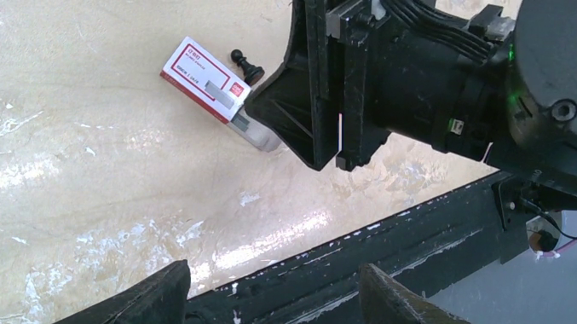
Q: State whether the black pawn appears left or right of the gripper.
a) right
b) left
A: b)
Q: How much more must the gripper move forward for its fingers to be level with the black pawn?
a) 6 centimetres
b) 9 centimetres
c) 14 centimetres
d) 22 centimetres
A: d)
